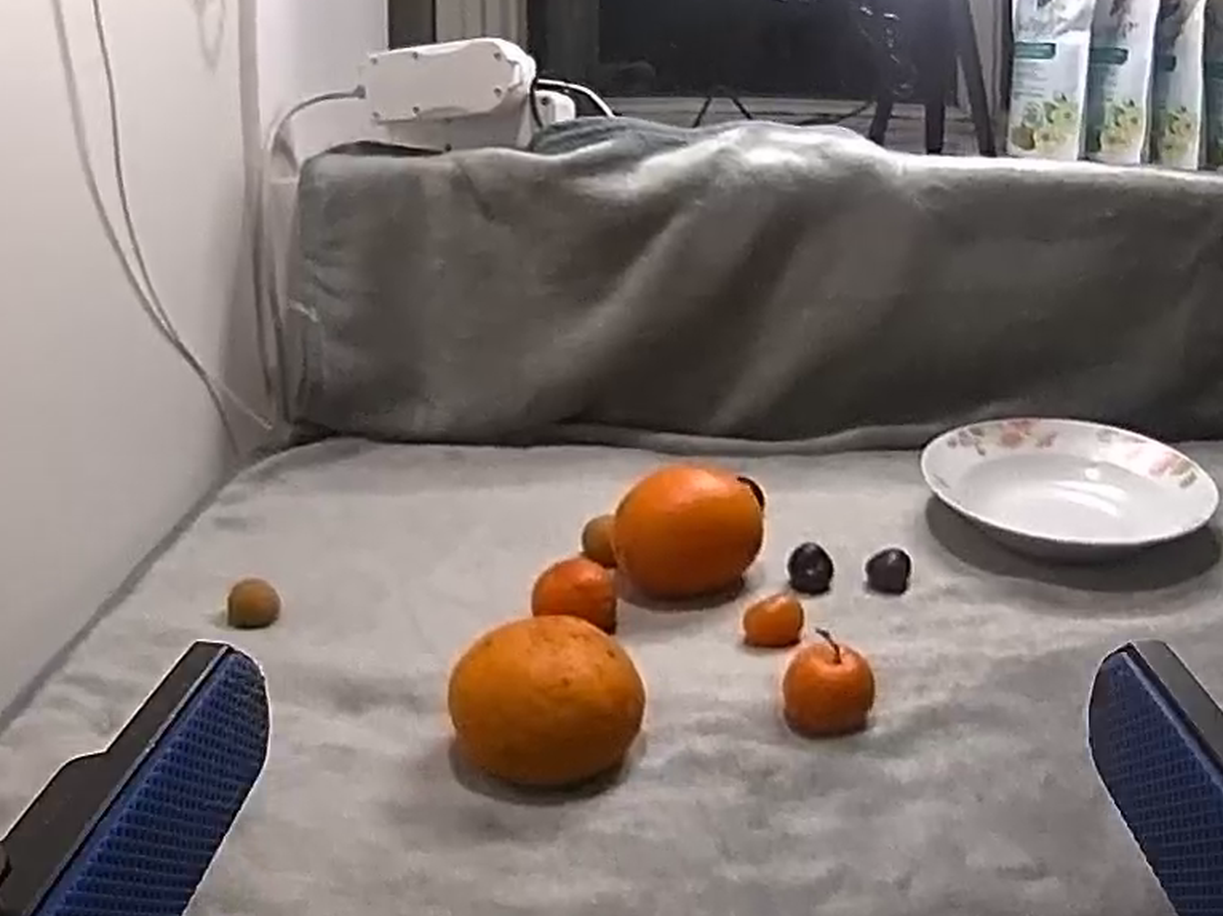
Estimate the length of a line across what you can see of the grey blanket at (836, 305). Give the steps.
Physical size ≈ 20.7 cm
Endpoints: (836, 433), (838, 131)
Apparent size = √((838 - 836)² + (433 - 131)²) = 302 px
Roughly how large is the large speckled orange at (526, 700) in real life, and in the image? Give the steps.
Physical size ≈ 7.2 cm
Endpoints: (448, 700), (645, 700)
Apparent size = 645 - 448 = 197 px
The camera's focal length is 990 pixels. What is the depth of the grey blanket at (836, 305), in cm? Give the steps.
Distance from the camera = focal length × physical size / apparent size = 990 × 20.7 / 302 = 67.9 cm
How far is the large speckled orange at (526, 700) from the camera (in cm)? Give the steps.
Distance from the camera = focal length × physical size / apparent size = 990 × 7.2 / 197 = 36.2 cm
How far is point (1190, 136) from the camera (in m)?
0.778
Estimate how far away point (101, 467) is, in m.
0.464
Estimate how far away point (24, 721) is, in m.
0.338
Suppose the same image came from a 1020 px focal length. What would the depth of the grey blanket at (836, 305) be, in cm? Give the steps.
Distance from the camera = focal length × physical size / apparent size = 1020 × 20.7 / 302 = 69.9 cm
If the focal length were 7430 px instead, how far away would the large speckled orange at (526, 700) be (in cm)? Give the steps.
Distance from the camera = focal length × physical size / apparent size = 7430 × 7.2 / 197 = 271.6 cm
